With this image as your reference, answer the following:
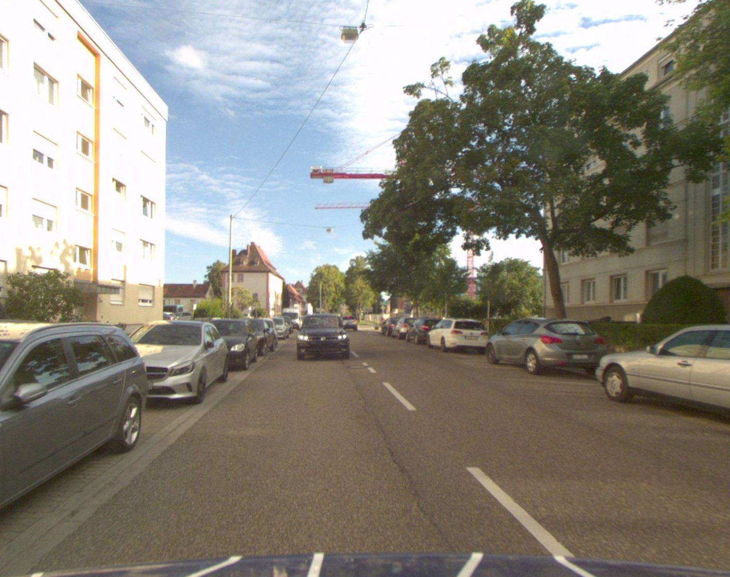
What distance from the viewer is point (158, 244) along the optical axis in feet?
99.7

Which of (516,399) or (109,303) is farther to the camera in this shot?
(109,303)

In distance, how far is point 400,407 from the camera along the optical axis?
8854mm

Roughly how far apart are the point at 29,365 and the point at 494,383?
10594mm

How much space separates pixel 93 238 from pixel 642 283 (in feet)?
98.3

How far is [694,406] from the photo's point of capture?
6.84m

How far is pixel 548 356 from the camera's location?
11979mm

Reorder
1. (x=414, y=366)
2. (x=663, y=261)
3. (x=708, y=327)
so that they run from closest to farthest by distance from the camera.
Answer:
(x=414, y=366), (x=708, y=327), (x=663, y=261)

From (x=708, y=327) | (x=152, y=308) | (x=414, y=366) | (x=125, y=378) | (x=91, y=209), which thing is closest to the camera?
(x=125, y=378)

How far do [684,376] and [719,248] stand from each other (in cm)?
2080

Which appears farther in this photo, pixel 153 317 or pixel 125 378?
pixel 153 317

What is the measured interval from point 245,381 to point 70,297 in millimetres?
9018

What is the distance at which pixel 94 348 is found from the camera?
4727 mm

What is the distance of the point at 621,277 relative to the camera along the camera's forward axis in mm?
30134

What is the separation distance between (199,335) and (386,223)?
37.5 ft

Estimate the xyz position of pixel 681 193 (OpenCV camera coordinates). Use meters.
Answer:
(15.72, -4.67, 25.75)

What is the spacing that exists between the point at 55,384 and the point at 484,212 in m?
14.9

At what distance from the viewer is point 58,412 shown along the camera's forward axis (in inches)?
144

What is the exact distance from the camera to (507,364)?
13.8 metres

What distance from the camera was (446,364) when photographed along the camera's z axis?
1668 centimetres

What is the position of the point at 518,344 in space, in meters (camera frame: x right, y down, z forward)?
(4.19, 1.60, 13.49)

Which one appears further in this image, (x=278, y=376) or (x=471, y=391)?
(x=278, y=376)

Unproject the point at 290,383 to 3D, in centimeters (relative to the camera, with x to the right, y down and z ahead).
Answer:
(-189, 233, 1121)
